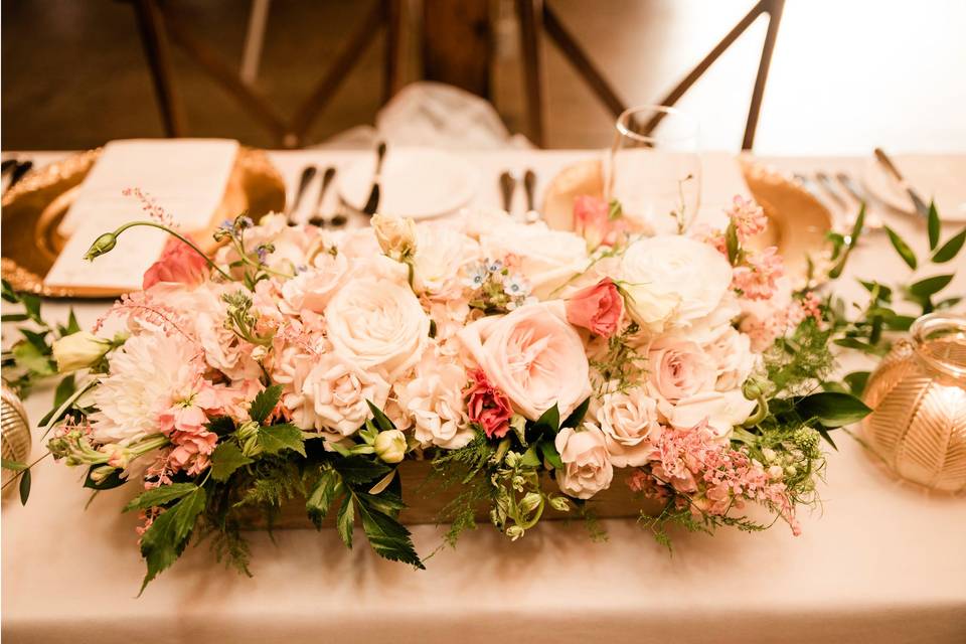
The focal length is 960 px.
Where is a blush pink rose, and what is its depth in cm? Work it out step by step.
Position in the image: (531, 357)
Endpoints: (477, 320), (587, 396)
Span in pixels = √((587 - 477)² + (396 - 320)²) = 134 px
Actual span ≈ 10.2 cm
Distance = focal length · actual span / span in pixels = 960 · 10.2 / 134 = 73.1 cm
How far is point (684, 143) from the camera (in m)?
0.91
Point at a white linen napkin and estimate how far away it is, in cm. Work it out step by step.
Position in the image: (109, 207)
Endpoints: (44, 282), (223, 139)
Span in pixels = √((223 - 44)² + (282 - 139)²) = 229 px
Actual span ≈ 25.8 cm
Distance = focal length · actual span / span in pixels = 960 · 25.8 / 229 = 108.2 cm
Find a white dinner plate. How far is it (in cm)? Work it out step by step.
Position in the image: (412, 182)
Endpoints: (338, 183), (478, 182)
Span in pixels = √((478 - 338)² + (183 - 182)²) = 140 px
Actual span ≈ 17.0 cm
Distance = focal length · actual span / span in pixels = 960 · 17.0 / 140 = 116.6 cm
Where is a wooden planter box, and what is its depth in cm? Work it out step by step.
Position in the image: (439, 497)
Endpoints: (246, 521), (659, 503)
Span in pixels = √((659 - 246)² + (521 - 503)²) = 413 px
Actual span ≈ 34.3 cm
Distance = focal length · actual span / span in pixels = 960 · 34.3 / 413 = 79.7 cm
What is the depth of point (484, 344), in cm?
74.0
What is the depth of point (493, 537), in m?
0.80
